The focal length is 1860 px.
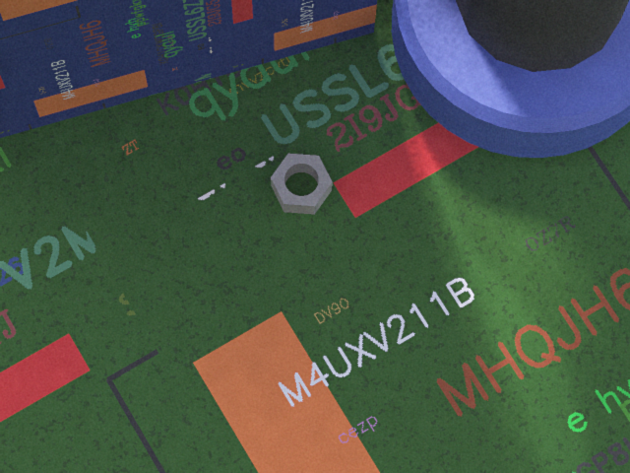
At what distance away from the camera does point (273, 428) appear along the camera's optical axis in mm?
656

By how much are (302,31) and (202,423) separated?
0.15 metres

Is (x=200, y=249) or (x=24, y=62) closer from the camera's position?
(x=24, y=62)

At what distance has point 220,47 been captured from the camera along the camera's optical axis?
2.187ft

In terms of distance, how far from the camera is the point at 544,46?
2.085ft

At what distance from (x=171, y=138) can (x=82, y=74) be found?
49 millimetres

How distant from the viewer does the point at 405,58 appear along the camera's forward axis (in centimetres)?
67.3

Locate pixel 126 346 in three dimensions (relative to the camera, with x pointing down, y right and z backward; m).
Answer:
(0.039, -0.067, -0.664)

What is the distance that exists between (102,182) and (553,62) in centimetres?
16.9

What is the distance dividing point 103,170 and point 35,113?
0.03 metres

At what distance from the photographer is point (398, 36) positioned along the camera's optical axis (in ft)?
2.21

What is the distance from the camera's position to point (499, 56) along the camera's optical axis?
2.149 ft

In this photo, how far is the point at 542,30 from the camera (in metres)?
0.62

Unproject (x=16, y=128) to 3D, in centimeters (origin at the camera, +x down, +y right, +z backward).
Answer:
(-3.9, -10.9, -68.0)

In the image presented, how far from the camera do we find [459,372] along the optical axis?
0.66 meters

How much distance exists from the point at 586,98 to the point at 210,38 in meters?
0.13

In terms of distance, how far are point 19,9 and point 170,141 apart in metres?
0.11

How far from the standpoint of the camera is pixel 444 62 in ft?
2.16

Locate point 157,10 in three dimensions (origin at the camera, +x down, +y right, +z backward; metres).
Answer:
(-0.075, -0.053, -0.620)
